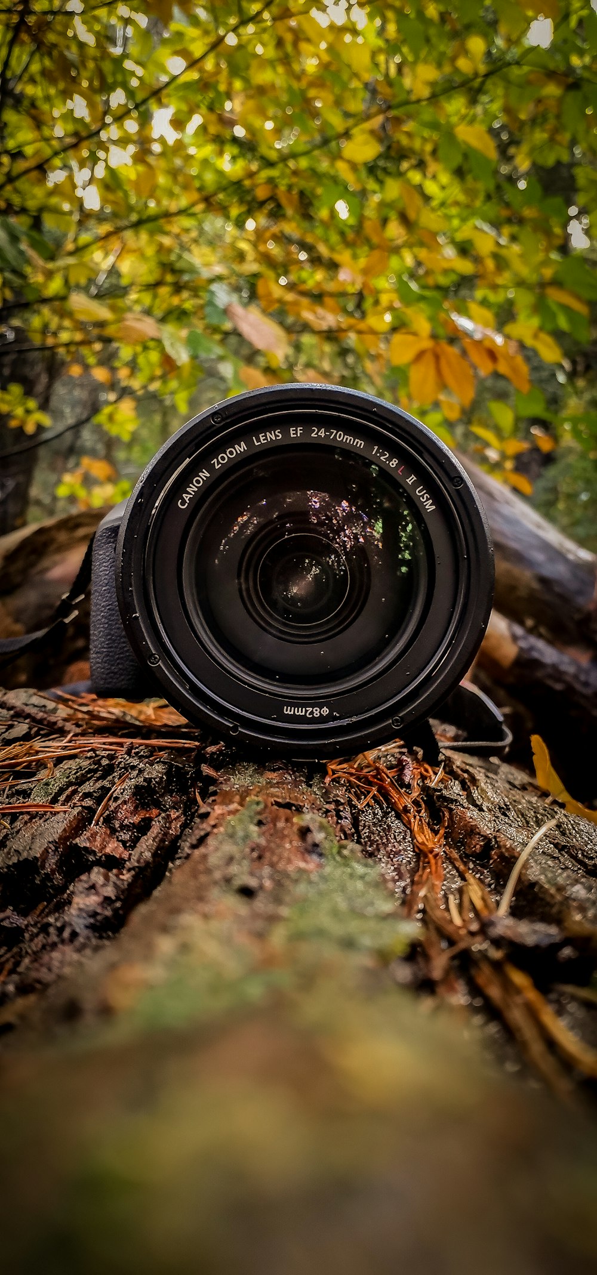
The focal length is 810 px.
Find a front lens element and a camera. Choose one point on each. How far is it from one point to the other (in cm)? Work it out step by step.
Front lens element: at (306, 566), depth ≈ 23.4 cm
Camera: at (294, 571), depth ≈ 23.4 cm
Gap across the image ≈ 0.4 cm
Depth gap = 23.4 - 23.4 = 0.0 cm
Distance = sqrt(gap across the image^2 + depth gap^2) = sqrt(0.4^2 + 0.0^2) = 0.4 cm
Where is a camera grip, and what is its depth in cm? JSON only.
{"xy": [110, 626], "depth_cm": 25.7}
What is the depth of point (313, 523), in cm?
23.4
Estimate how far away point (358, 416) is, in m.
0.222
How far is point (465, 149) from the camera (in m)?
0.323
